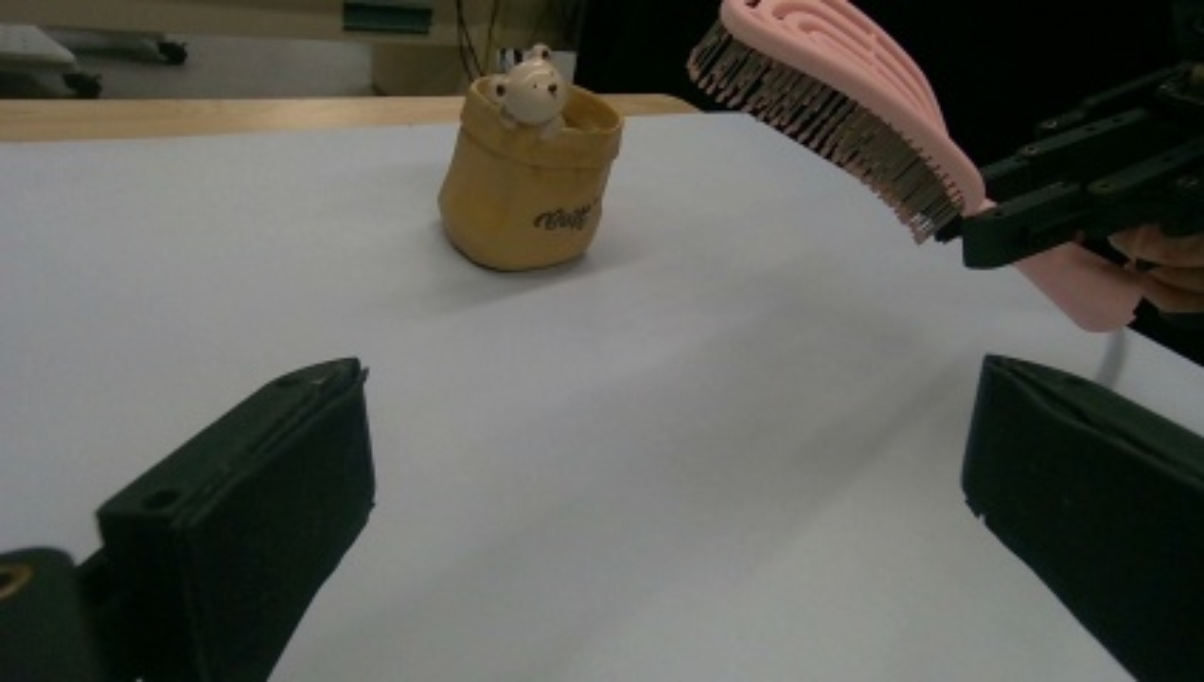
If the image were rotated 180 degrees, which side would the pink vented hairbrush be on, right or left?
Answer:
Left
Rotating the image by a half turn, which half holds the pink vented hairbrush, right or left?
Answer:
Left
